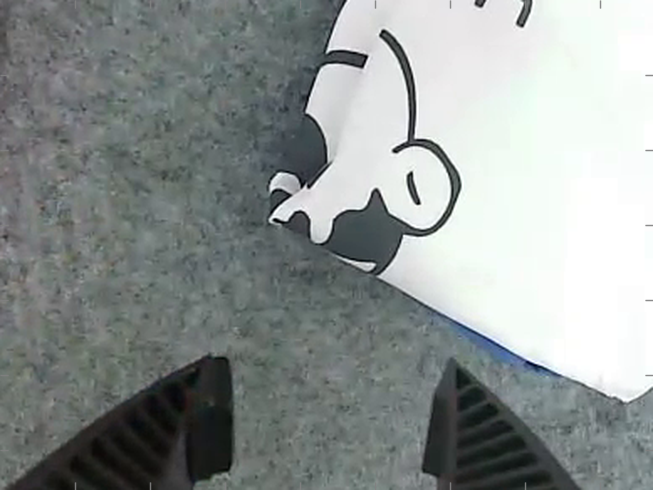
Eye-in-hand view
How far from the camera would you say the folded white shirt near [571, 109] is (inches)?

9.1

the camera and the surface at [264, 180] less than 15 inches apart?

yes

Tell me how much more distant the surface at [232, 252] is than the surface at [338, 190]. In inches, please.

1.8

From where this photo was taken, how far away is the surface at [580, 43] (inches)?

9.1

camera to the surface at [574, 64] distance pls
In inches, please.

9.1

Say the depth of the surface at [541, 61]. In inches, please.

9.1

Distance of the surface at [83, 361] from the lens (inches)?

9.9

